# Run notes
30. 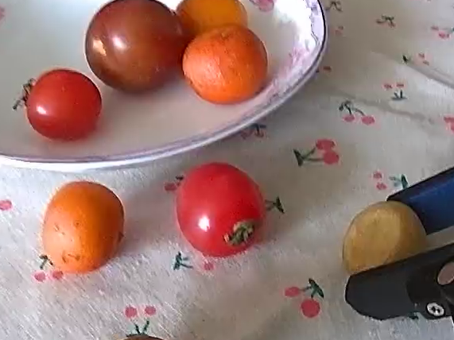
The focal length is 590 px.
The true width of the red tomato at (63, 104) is 2.9 cm.
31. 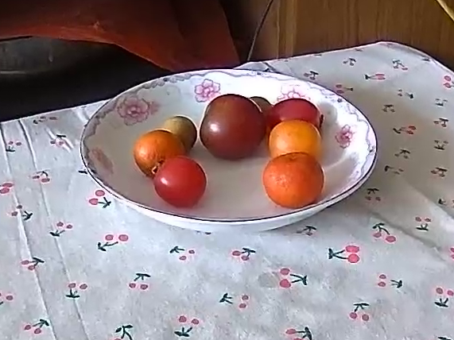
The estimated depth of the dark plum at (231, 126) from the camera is 35.7 cm.
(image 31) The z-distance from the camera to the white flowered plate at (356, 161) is 33.3 cm.
